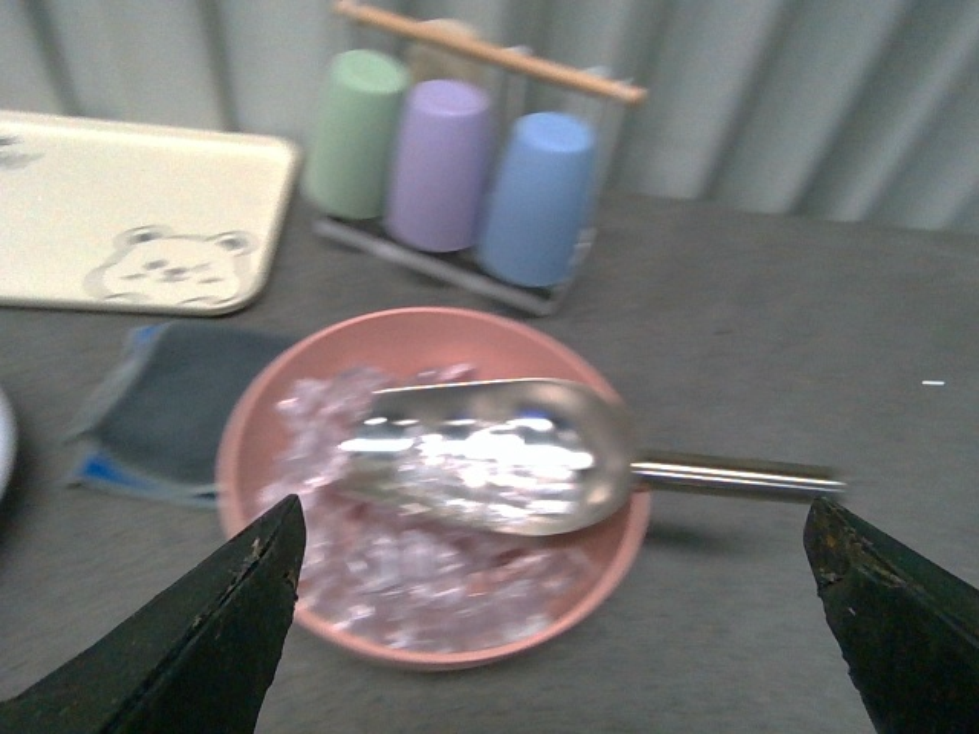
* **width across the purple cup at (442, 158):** 69 millimetres
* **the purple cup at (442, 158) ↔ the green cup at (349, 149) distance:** 76 millimetres
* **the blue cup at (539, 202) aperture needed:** 73 millimetres
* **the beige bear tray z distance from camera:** 512 millimetres
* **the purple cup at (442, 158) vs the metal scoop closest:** The metal scoop
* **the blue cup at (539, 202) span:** 125 millimetres
